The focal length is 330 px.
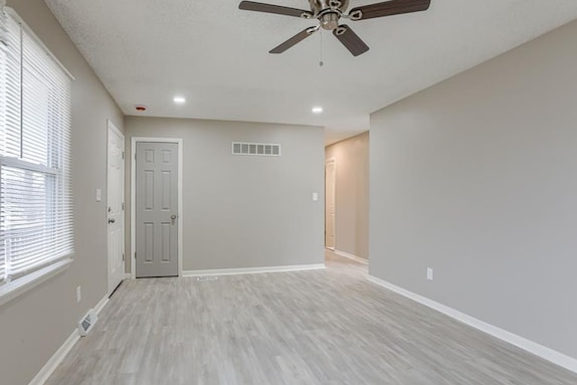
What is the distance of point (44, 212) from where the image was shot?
84.7 inches

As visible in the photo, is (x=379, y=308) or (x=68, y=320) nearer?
(x=68, y=320)

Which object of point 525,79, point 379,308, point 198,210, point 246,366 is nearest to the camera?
point 246,366

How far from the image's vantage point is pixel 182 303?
12.3ft

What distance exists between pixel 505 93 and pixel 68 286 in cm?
398

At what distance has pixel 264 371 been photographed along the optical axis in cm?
226

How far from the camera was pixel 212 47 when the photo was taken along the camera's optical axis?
2.81 metres

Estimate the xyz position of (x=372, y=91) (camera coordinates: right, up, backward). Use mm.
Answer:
(993, 1190, -3976)

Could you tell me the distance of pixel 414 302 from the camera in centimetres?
388

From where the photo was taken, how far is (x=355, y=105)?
178 inches

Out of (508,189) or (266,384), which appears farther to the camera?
(508,189)

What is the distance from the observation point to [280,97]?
13.6ft

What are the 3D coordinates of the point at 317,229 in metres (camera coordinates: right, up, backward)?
(0.49, -0.65, -5.71)

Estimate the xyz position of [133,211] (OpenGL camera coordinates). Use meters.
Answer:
(-2.34, -0.29, -4.91)

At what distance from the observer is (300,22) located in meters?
2.44

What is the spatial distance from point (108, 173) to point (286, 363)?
9.69ft

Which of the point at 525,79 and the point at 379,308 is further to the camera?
the point at 379,308

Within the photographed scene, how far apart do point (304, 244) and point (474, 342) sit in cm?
314

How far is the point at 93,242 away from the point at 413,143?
3.72 meters

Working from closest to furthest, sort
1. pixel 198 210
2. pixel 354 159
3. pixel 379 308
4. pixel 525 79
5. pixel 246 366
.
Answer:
pixel 246 366 < pixel 525 79 < pixel 379 308 < pixel 198 210 < pixel 354 159

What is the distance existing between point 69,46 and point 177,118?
2494mm

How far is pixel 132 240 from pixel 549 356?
4959 millimetres

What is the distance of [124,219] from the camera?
4.83m
